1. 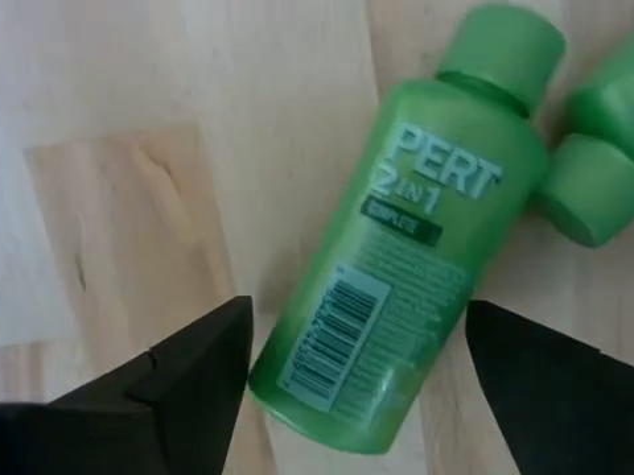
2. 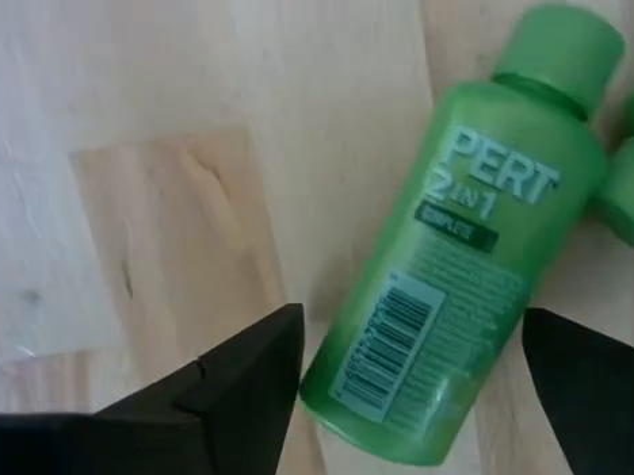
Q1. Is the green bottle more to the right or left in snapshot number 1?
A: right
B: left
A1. A

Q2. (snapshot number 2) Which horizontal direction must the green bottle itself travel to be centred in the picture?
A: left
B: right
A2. A

